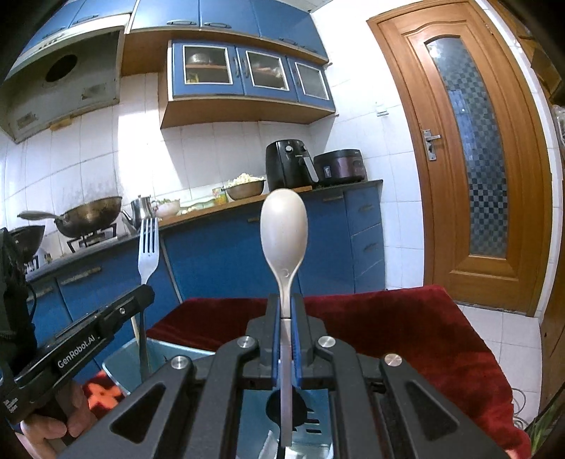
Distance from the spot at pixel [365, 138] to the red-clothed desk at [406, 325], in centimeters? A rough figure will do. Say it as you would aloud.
One hundred twenty-nine centimetres.
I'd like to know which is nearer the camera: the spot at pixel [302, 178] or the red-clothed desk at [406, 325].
The red-clothed desk at [406, 325].
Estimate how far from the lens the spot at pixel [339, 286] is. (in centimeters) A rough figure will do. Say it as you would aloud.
One hundred seven centimetres.
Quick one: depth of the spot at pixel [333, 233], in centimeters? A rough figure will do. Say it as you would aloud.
One hundred centimetres.
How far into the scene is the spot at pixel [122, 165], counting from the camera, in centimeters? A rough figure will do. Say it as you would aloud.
Eighty-one centimetres.
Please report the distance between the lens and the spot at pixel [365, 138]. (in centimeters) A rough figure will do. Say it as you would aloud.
One hundred twenty centimetres.
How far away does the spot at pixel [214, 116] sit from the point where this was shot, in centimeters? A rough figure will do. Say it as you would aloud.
One hundred centimetres.
